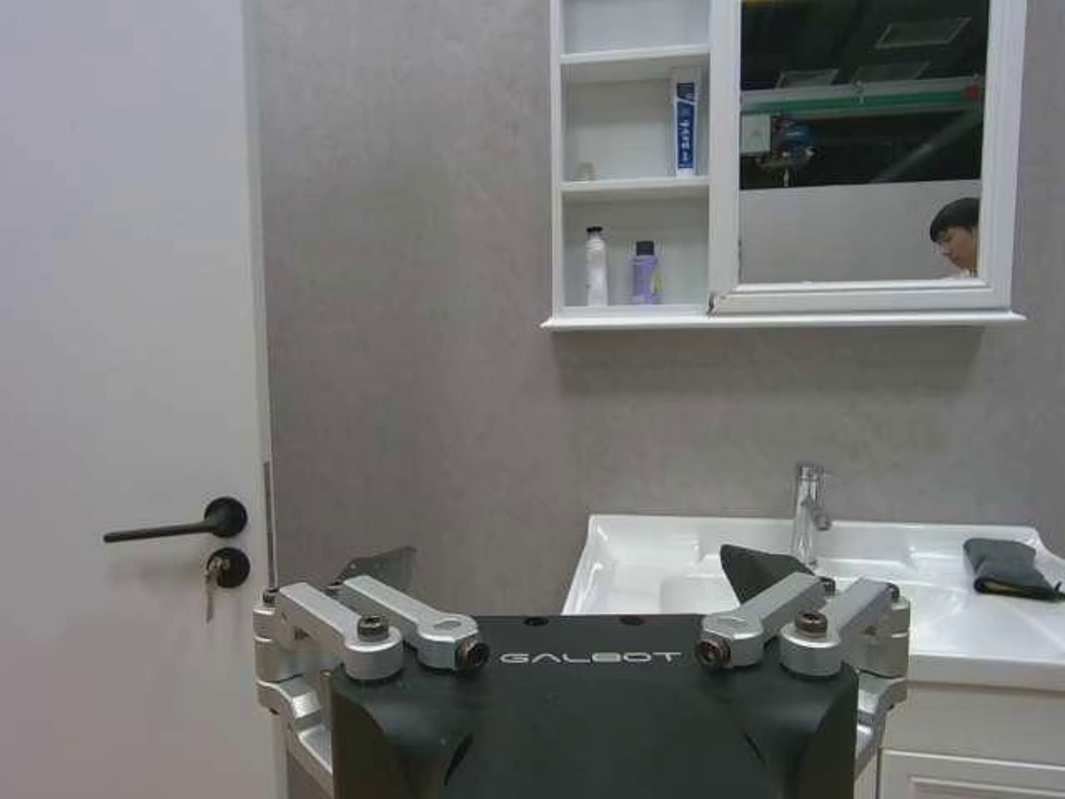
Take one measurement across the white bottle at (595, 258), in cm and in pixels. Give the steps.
Real span ~ 14.5 cm
Edges: (595, 227), (597, 305)
Span in pixels = sqrt((597 - 595)**2 + (305 - 227)**2) = 78 px
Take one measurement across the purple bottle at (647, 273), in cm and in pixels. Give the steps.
Real span ~ 11.4 cm
Edges: (647, 242), (647, 303)
Span in pixels = 303 - 242 = 61 px
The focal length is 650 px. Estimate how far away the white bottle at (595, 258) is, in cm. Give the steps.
Depth = focal length * real span / span in pixels = 650 * 14.5 / 78 = 120.8 cm
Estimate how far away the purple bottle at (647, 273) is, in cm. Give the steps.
Depth = focal length * real span / span in pixels = 650 * 11.4 / 61 = 121.5 cm
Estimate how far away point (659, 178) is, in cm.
115.1
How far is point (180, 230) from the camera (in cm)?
77.8
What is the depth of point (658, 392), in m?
1.28
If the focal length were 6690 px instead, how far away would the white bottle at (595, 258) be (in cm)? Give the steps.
Depth = focal length * real span / span in pixels = 6690 * 14.5 / 78 = 1243.7 cm
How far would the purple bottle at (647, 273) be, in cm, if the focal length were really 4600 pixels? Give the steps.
Depth = focal length * real span / span in pixels = 4600 * 11.4 / 61 = 859.7 cm
